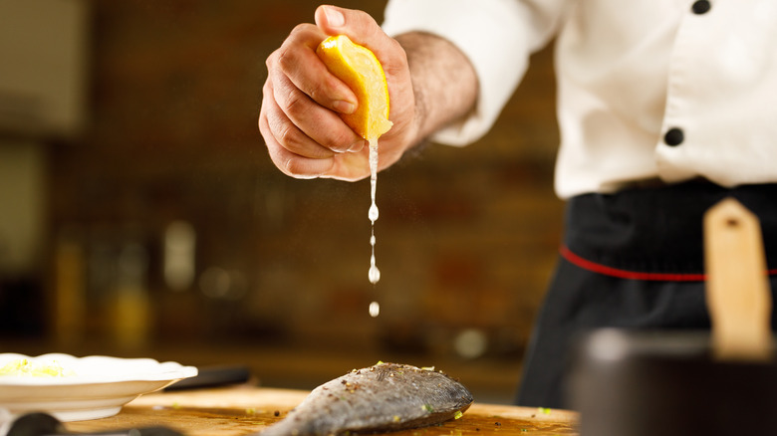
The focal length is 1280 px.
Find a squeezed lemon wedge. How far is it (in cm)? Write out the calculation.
Location: (360, 84)
Edges: (338, 35), (382, 133)
Size in the image = √((382 - 338)² + (133 - 35)²) = 107 px
Actual size ≈ 6.9 cm
Depth = focal length · actual size / size in the image = 1280 · 6.9 / 107 = 82.5 cm
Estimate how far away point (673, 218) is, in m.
0.972
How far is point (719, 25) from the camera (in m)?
0.971
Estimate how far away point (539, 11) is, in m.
1.125
